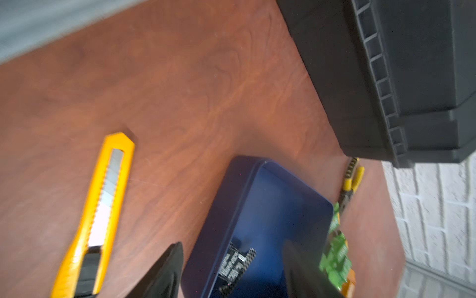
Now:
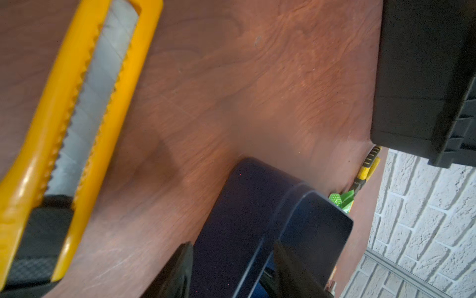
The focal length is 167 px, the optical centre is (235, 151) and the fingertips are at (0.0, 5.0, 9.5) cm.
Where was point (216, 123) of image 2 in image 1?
[180, 185]
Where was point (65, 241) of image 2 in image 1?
[98, 270]
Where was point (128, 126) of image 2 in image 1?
[125, 202]
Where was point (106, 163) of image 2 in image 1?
[116, 225]
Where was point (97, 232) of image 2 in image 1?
[115, 265]
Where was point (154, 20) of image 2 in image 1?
[131, 152]
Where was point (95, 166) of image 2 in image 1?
[111, 228]
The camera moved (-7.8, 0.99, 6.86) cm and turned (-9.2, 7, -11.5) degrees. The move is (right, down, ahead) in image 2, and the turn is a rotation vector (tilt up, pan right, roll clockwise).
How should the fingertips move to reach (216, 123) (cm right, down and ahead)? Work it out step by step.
Same point in image 1: (180, 185)
Lens distortion: small
Without the rotation = (180, 185) rotated by (9.2, -7, 11.5) degrees = (154, 145)
Parallax in x = 154 - 216 = -62 px
Pixels from centre = 154 - 235 = -81 px
Depth = (focal length · move right - pixels from centre · move ahead) / parallax = (167 · (-7.8) - (-81) · 6.86) / (-62) = (-1302.6 - (-555.66)) / (-62) = -746.94 / (-62) = 12.0 cm
Right of the camera = (x - centre x) · depth / focal length = (216 - 235) · 12.0 / 167 = -1.4 cm
Down from the camera = (y - centre y) · depth / focal length = (123 - 151) · 12.0 / 167 = -2.0 cm
From the fingertips = (right, down, depth) - fingertips = (-1.4, -2.0, 12.0) - (0.0, 5.0, 9.5) = (-1.4, -7.0, 2.5) cm
Between the fingers? no
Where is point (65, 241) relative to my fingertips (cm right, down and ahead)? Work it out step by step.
Same point in image 1: (98, 270)
Lens distortion: small, but non-square pixels can throw off triangulation
Depth by eye ≈ 7.6 cm
Right of the camera ≈ -7.8 cm
Down from the camera ≈ 3.8 cm
From the fingertips = (right, down, depth) - fingertips = (-7.8, 3.8, 7.6) - (0.0, 5.0, 9.5) = (-7.8, -1.2, -1.9) cm
Between the fingers? no
